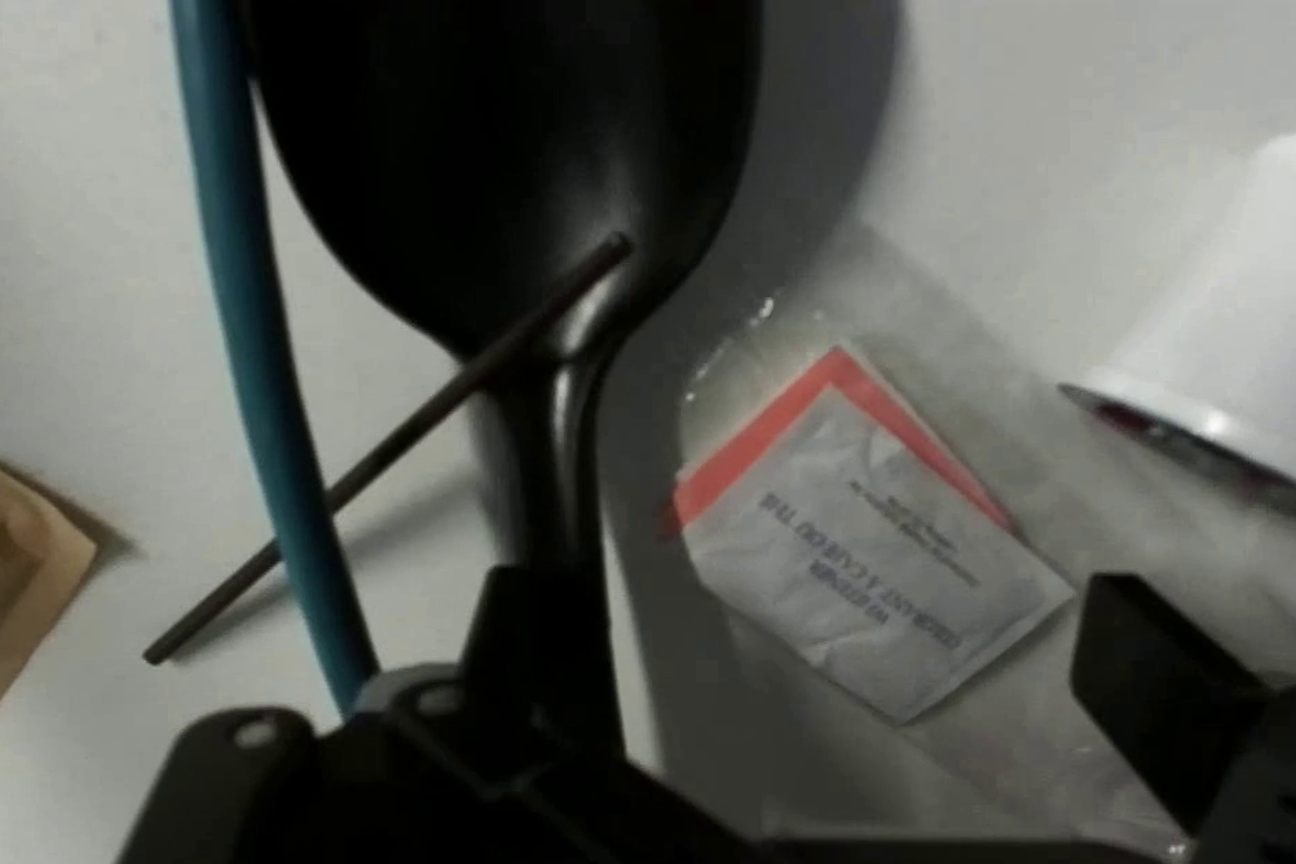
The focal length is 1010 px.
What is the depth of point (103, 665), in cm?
18.6
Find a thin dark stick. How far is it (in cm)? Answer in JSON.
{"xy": [581, 279], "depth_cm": 14.5}
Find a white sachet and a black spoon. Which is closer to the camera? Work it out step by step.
White sachet: at (844, 548), depth ≈ 18.0 cm
Black spoon: at (501, 128), depth ≈ 13.9 cm
Depths: 13.9 < 18.0
Answer: black spoon
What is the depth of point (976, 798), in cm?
21.0
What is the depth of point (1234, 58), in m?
0.153
